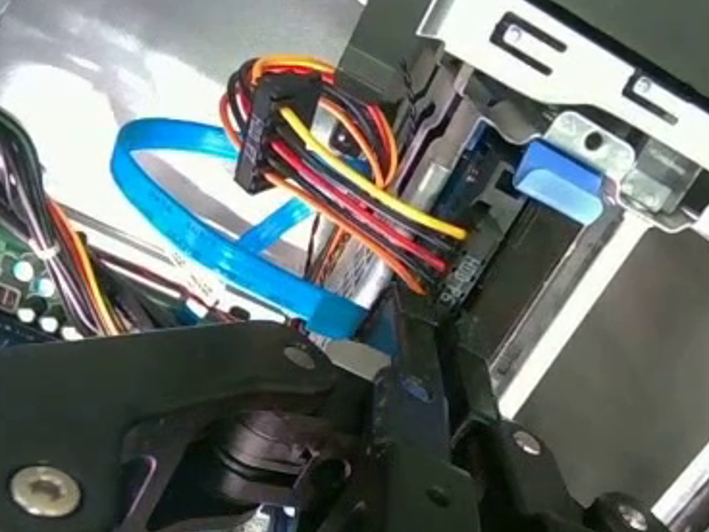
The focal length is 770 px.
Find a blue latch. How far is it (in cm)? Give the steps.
Location: (559, 178)
Endpoints: (519, 162), (602, 203)
Apparent size = sqrt((602 - 519)^2 + (203 - 162)^2) = 93 px
Real size: about 1.7 cm
Distance from the camera = focal length * real size / apparent size = 770 * 1.7 / 93 = 14.1 cm
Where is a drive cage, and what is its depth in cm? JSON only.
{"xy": [665, 178], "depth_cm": 15.0}
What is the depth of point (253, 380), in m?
0.10
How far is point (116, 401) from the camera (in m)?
0.09
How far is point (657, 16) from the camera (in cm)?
11.7
